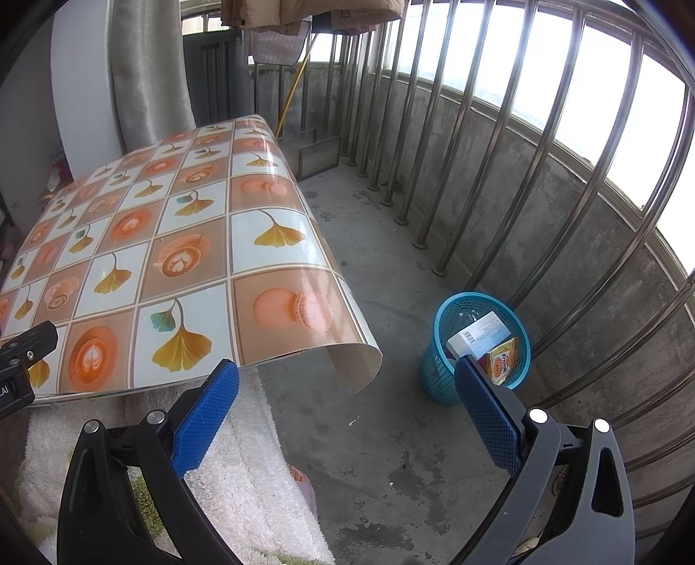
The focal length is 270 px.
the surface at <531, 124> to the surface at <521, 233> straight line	34.6 cm
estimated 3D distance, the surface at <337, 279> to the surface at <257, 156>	29.4 cm
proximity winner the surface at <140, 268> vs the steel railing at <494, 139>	the surface at <140, 268>
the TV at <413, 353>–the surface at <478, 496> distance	not in frame
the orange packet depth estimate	49.0 cm
